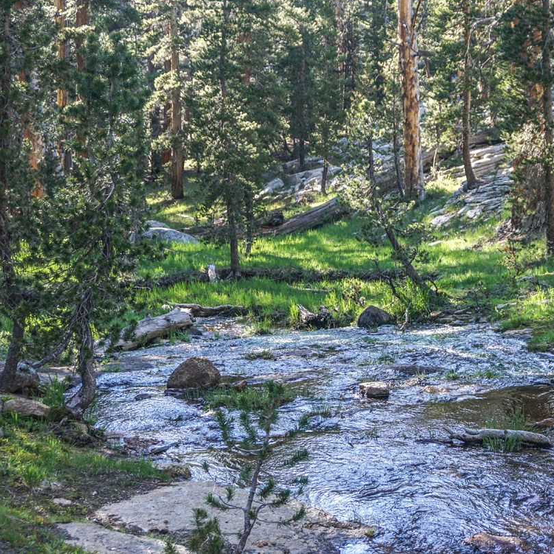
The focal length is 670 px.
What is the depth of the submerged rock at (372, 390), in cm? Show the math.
Edges: (359, 390), (389, 390)
Physical size ≈ 33.9 cm
Size in the image = 389 − 359 = 30 px
Distance from the camera = focal length × physical size ÷ size in the image = 670 × 33.9 ÷ 30 = 757.1 cm
